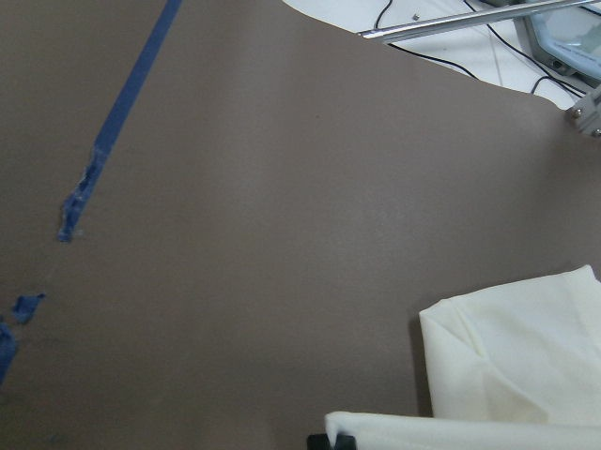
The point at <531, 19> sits 71.4 centimeters from the camera.
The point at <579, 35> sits 70.4 centimeters from the camera.
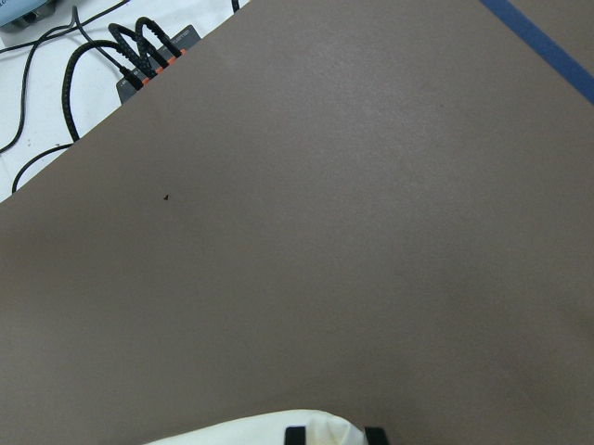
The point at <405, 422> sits 20.0 centimeters from the camera.
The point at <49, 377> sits 25.9 centimeters from the camera.
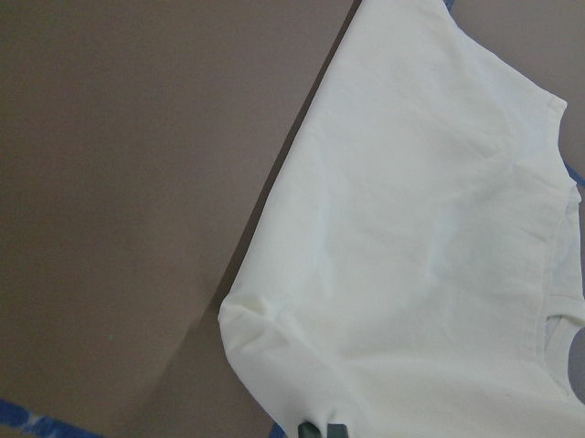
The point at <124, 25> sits 28.0 centimeters from the camera.
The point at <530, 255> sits 40.6 centimeters from the camera.
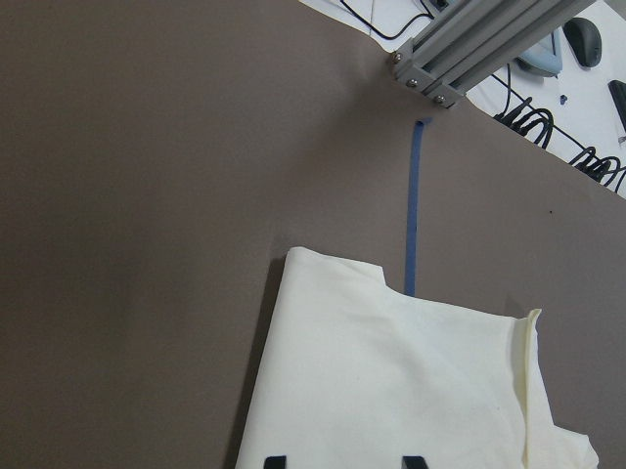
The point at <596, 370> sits 43.4 centimeters from the camera.
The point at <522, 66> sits 75.1 centimeters from the camera.
